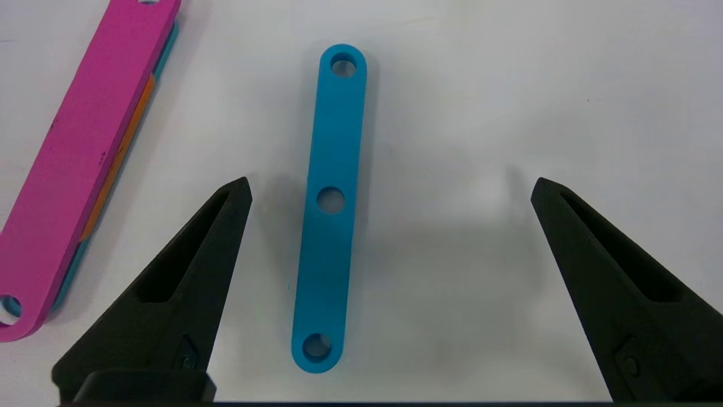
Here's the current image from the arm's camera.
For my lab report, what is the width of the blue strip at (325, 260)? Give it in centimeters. About 1.7 centimeters
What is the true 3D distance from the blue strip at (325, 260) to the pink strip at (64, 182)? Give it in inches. About 3.5 inches
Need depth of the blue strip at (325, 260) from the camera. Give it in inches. About 5.1 inches
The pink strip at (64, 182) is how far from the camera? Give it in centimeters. About 11.8 centimeters
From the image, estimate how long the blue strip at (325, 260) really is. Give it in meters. About 0.119 meters
